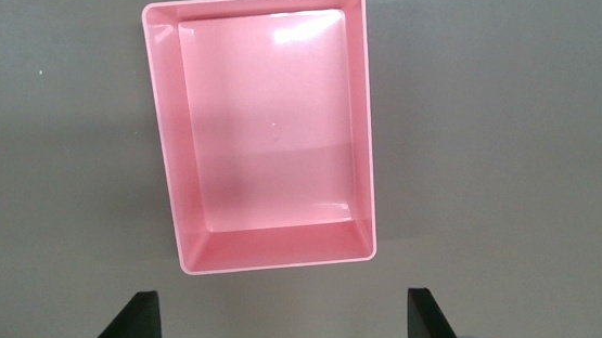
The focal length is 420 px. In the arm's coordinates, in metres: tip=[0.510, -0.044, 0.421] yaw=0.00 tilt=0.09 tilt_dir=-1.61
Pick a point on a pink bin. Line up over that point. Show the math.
Pink bin: pixel (261, 78)
Going straight down, the gripper lands at: (301, 123)
Offset right in the picture ≈ -0.051 m
Offset up in the picture ≈ 0.063 m
Picture right, in the arm's axes = (cos(yaw), sin(yaw)) = (cos(0.00), sin(0.00)) = (1.000, 0.000)
Picture up, in the arm's axes = (-sin(yaw), cos(yaw)) = (0.000, 1.000)
Move = offset right × picture right + offset up × picture up = -0.051 × (1.000, 0.000) + 0.063 × (0.000, 1.000) = (-0.051, 0.063) m
New position = tip + move = (0.510, -0.044) + (-0.051, 0.063) = (0.459, 0.019) m
Length of the move = √((-0.051)² + 0.063²) = 0.081 m
Lined up already (within 0.02 m)? 0.081 ≥ 0.02, so no
